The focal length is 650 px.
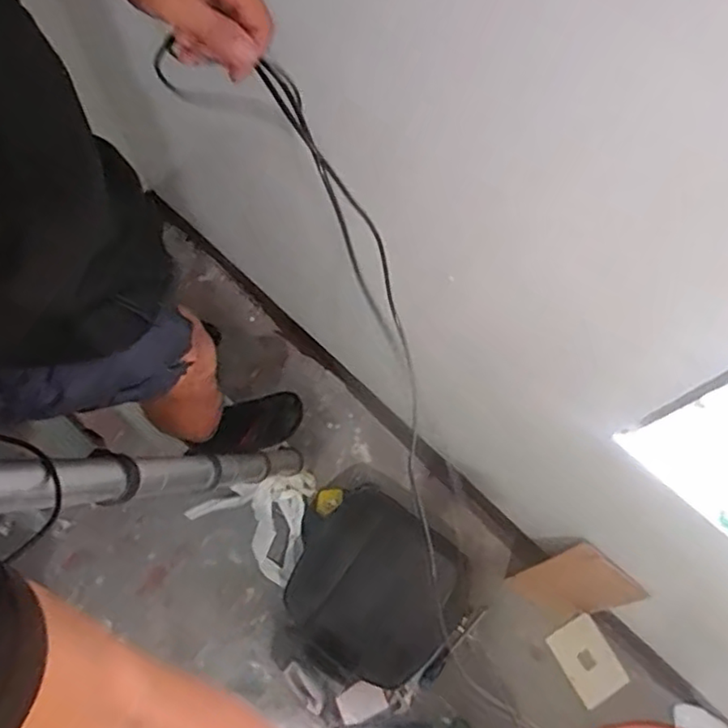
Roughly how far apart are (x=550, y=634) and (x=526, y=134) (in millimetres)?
1558

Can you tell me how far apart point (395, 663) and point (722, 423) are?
3.428 feet

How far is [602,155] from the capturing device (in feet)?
1.949

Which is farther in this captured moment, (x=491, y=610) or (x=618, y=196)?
(x=491, y=610)

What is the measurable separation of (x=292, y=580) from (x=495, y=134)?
140.3 centimetres

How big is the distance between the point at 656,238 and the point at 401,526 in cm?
128.9

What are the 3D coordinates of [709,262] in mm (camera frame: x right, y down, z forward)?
(316, -93, 591)

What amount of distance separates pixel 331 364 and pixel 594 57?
1.507 meters

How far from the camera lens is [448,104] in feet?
2.233

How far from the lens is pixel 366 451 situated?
1.939m

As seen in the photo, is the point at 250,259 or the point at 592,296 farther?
the point at 250,259

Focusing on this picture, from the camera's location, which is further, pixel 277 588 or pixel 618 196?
pixel 277 588

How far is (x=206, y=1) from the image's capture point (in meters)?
0.437

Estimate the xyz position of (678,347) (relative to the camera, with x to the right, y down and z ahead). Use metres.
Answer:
(0.344, -0.018, 0.706)

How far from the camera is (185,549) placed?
1865 mm

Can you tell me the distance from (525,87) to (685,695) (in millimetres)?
1818

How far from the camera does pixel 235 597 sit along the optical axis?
181.4 centimetres

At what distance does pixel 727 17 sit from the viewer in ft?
1.399

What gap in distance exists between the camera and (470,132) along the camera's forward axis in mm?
681

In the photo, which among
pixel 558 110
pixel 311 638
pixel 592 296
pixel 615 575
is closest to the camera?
pixel 558 110

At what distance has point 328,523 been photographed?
1815 mm

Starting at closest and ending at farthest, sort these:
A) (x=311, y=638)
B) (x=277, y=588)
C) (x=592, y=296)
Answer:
1. (x=592, y=296)
2. (x=311, y=638)
3. (x=277, y=588)

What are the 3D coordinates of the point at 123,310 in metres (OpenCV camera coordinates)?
(-0.231, -0.052, 0.621)
